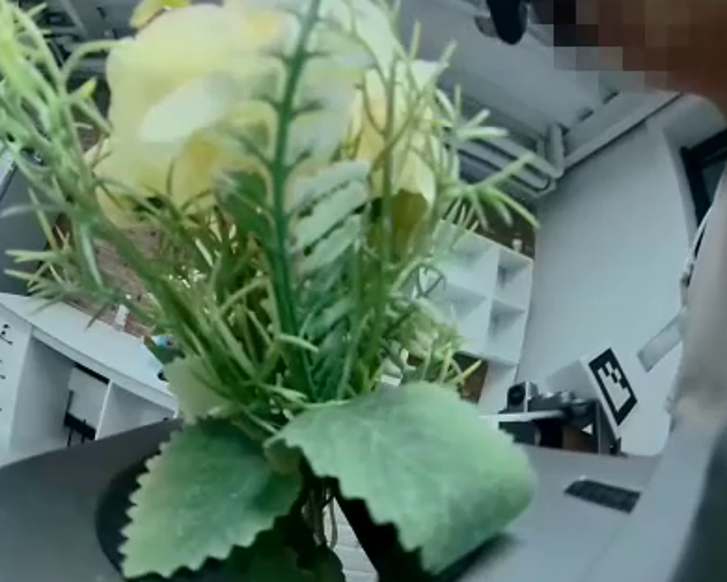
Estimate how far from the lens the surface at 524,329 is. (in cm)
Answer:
approx. 163.5 cm
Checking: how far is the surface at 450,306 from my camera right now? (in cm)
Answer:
approx. 151.9 cm
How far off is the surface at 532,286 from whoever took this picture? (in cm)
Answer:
approx. 176.2 cm
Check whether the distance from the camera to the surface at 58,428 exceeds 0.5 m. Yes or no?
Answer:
yes
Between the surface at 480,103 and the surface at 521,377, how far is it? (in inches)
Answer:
approx. 64.6 in
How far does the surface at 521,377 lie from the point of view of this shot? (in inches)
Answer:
approx. 62.5 in
